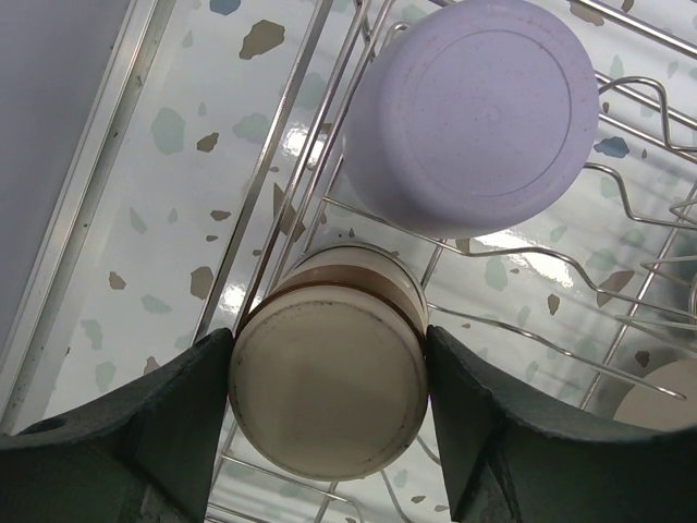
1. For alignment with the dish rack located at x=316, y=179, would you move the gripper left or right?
left
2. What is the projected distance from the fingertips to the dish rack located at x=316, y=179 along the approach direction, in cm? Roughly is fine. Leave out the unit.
11
